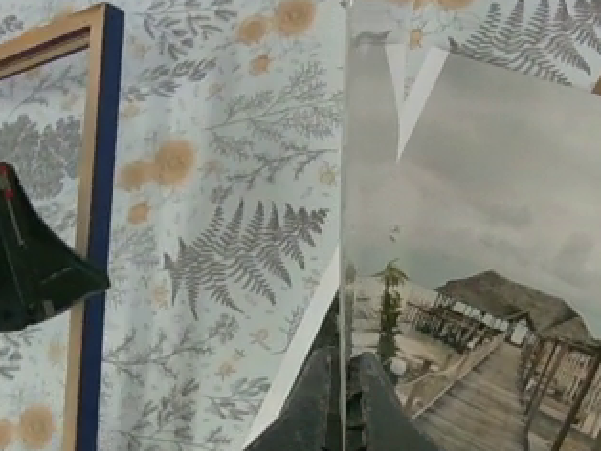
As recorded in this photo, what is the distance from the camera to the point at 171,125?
709 mm

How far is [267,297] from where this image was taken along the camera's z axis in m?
0.619

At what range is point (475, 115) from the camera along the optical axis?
59.2cm

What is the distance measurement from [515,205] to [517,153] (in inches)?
1.63

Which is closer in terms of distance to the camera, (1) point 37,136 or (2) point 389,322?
(2) point 389,322

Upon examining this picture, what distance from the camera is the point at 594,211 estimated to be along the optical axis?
20.98 inches

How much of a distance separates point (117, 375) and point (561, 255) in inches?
15.09

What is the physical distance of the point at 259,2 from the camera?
2.335 ft

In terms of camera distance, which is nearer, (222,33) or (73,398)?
(73,398)

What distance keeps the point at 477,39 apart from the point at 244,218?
0.801 feet

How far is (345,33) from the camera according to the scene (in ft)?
2.157

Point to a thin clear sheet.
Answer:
[358,106]

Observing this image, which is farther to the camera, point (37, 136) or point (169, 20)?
point (169, 20)

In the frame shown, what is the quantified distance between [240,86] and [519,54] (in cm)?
24.8

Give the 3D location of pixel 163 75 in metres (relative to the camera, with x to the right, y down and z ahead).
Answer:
(-0.128, -0.141, 0.731)

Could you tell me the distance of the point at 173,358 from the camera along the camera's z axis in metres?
0.636

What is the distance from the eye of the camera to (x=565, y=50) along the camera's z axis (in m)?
0.580

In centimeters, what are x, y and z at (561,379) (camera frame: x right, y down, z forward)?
(18.3, 10.8, 50.7)
